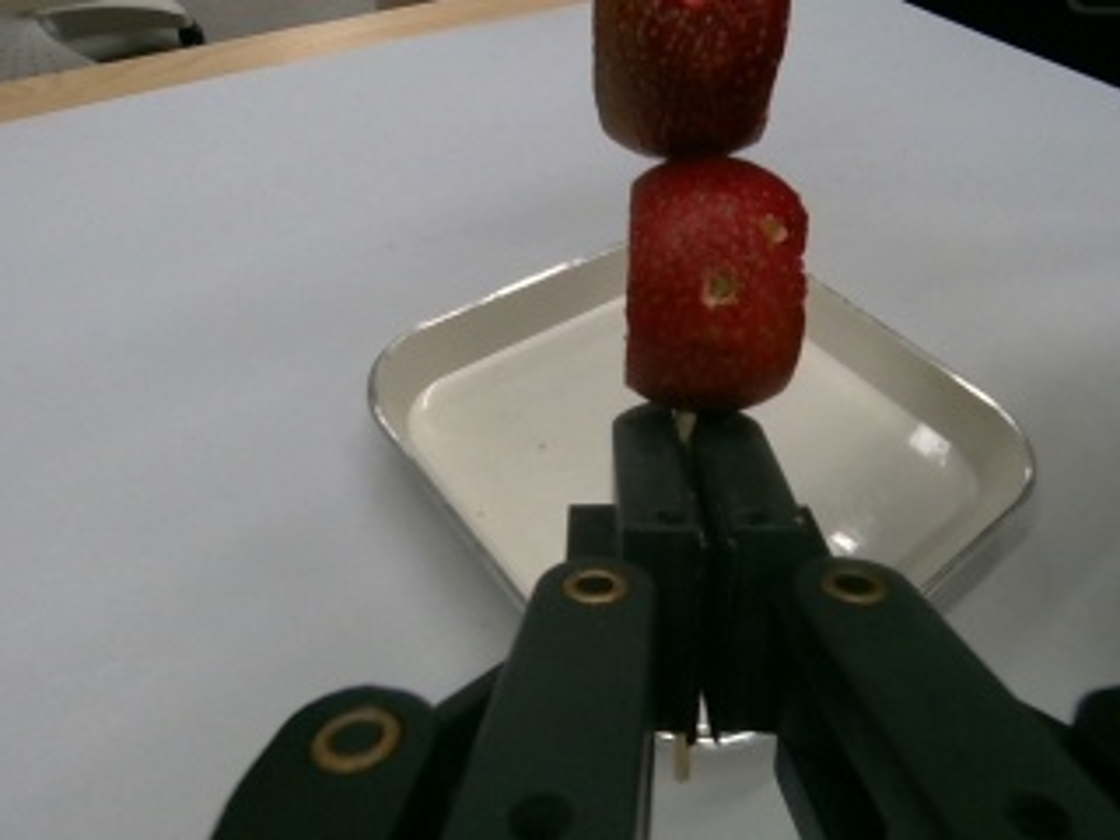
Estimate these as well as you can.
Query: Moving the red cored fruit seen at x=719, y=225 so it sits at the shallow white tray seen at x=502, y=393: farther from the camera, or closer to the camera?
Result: farther
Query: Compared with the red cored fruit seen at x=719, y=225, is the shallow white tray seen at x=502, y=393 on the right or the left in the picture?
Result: left
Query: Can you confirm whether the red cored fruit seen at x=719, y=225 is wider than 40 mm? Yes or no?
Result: no
